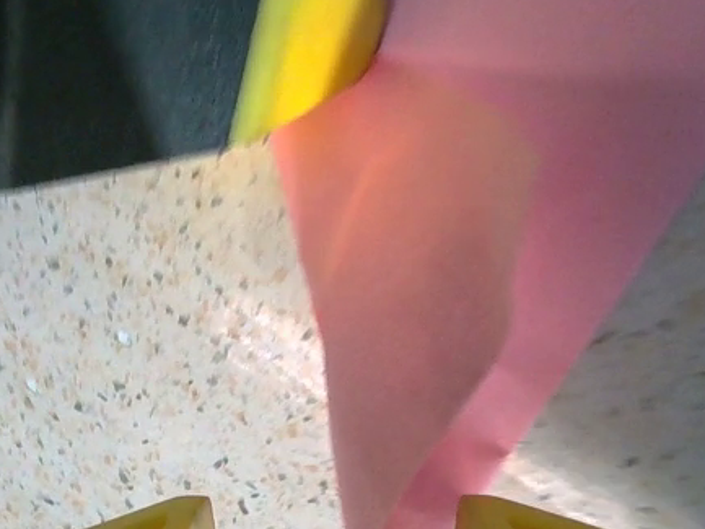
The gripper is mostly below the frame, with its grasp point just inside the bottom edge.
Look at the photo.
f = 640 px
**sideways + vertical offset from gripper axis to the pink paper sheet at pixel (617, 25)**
The planar move that aligns the end effector with the pink paper sheet is 46 millimetres right and 66 millimetres up.

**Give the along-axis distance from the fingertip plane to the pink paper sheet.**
Along where the gripper points, the separation between its tips and the pink paper sheet is 44 millimetres.

